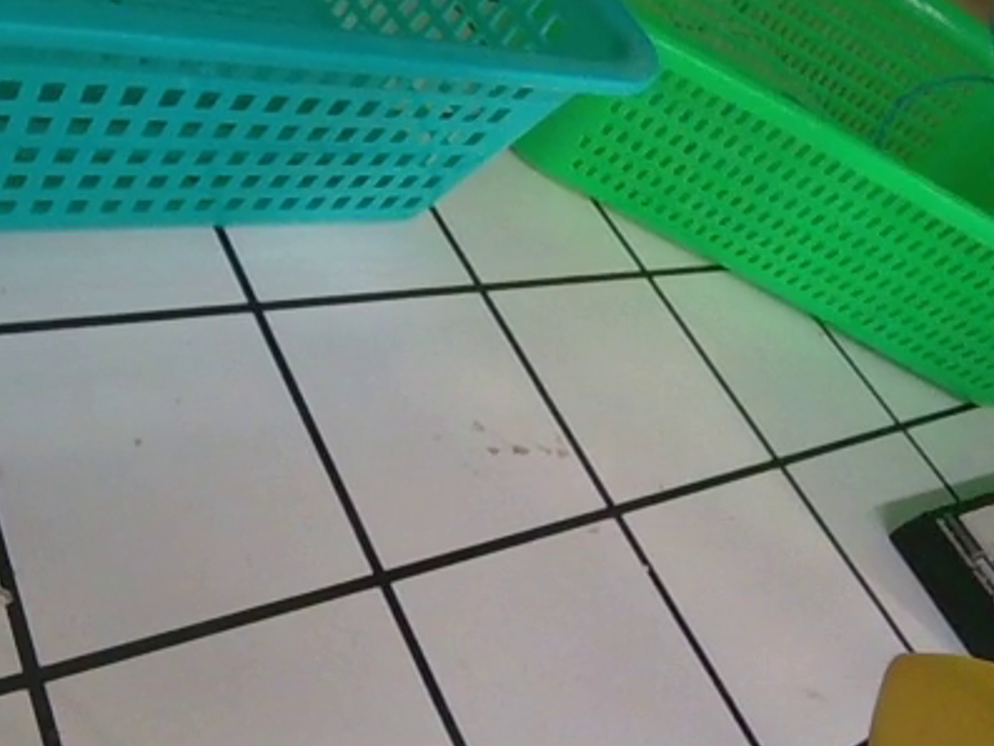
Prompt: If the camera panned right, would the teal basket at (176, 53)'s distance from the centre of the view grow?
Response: yes

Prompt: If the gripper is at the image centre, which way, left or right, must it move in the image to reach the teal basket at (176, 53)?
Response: left

